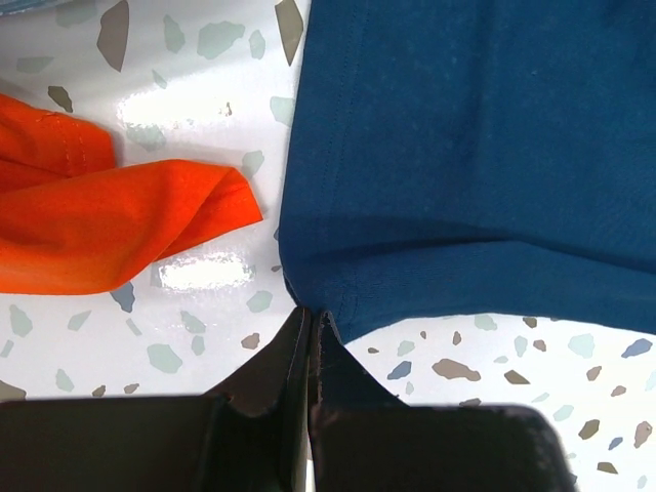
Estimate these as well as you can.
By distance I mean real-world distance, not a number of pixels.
* **point-to-point distance the spot at pixel <80, 142>–the spot at pixel <419, 247>:** 163 mm
* **the spot at pixel <419, 247> depth estimate:** 207 mm
* **sensor-to-spot at pixel <236, 222> distance:** 189 mm
* **the spot at pixel <597, 292>–the spot at pixel <399, 88> distance:** 158 mm
